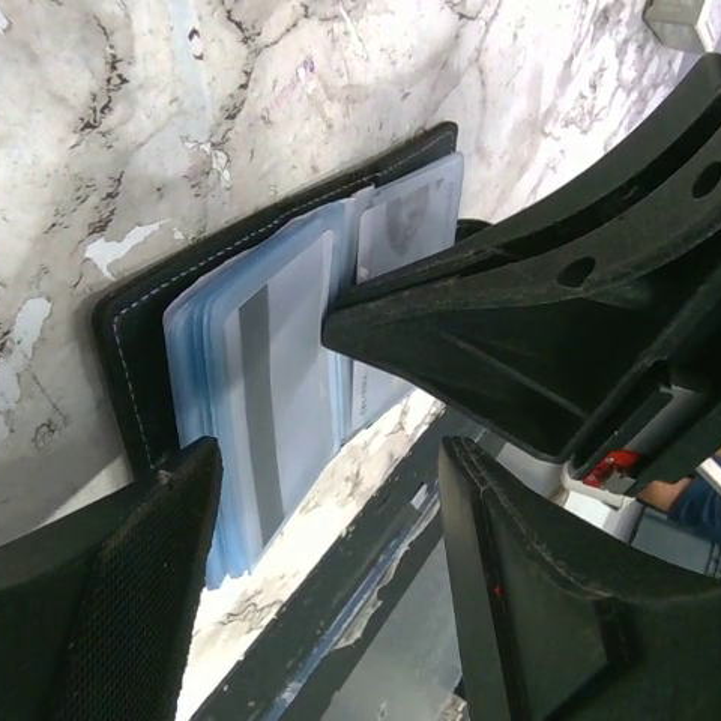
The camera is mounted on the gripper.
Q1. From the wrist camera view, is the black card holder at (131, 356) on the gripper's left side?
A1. Yep.

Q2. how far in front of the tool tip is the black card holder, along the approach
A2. 8 mm.

